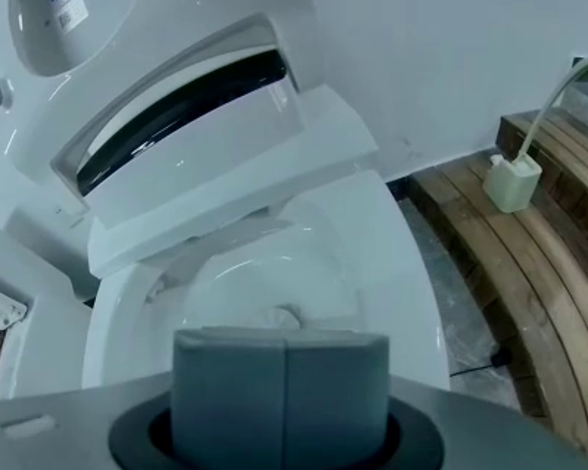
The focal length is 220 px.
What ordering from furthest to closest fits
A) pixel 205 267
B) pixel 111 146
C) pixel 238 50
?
pixel 205 267 → pixel 111 146 → pixel 238 50

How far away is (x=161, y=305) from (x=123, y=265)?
92 mm

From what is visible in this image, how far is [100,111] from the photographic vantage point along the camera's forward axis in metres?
0.170

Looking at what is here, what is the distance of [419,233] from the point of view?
0.584m

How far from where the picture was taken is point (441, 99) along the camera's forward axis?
1.479 feet

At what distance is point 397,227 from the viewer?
6.81 inches

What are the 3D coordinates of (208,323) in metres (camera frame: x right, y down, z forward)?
(-0.138, 0.142, 0.326)

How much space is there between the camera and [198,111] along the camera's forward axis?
0.192 meters

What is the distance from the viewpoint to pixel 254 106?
196 millimetres

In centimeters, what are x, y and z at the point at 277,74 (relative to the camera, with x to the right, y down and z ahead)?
(-1.4, -15.2, 18.8)

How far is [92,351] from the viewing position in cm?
18.6

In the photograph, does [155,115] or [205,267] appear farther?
[205,267]

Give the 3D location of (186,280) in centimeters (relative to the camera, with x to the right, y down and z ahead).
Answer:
(-17.6, 7.3, 33.5)

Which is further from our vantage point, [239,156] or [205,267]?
[205,267]

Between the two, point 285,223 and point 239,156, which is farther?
point 285,223

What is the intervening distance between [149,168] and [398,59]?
503 millimetres

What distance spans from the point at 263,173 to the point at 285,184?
2.5 centimetres

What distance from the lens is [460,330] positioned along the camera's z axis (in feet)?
1.332

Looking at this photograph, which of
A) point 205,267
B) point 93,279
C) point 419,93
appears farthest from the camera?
point 93,279

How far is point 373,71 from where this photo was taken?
39.7cm

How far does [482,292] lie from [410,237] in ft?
1.366

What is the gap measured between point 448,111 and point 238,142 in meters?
0.570

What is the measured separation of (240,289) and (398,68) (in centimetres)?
54.1
